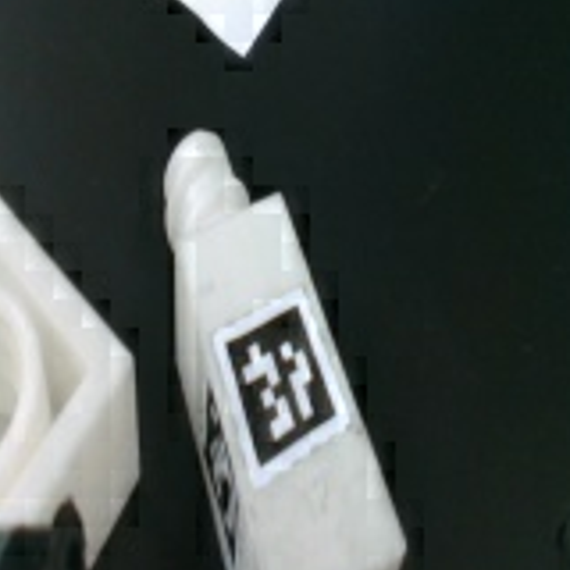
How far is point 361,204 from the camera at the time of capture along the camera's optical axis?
19.9 centimetres

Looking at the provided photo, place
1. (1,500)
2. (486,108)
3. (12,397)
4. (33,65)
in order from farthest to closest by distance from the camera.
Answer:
(486,108) → (33,65) → (12,397) → (1,500)

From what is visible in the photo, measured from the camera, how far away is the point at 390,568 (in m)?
0.12

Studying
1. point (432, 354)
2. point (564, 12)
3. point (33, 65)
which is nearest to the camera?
point (432, 354)

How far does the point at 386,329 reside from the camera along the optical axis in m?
0.18

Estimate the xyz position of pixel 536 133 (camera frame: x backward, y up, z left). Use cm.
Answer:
(-22.8, 3.5, -10.2)

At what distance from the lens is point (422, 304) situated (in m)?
0.19

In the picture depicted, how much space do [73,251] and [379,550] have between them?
108mm

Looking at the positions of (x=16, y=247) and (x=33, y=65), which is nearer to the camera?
(x=16, y=247)

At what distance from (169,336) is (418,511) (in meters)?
0.08

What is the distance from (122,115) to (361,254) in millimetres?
88

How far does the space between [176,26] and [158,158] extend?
4.3 cm

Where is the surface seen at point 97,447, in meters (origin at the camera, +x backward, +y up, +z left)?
(-0.123, -0.020, 0.041)

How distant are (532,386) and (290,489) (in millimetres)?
98

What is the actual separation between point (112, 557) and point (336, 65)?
0.450ft

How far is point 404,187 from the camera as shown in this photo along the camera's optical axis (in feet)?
0.67

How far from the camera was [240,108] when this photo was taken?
209 mm

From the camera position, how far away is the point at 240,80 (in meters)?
0.21

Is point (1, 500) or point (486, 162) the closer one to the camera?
point (1, 500)

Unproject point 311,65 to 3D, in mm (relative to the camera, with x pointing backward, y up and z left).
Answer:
(-223, 49, -11)

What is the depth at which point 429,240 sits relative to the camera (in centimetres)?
19.7

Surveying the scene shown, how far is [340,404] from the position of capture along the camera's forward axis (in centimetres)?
13.1
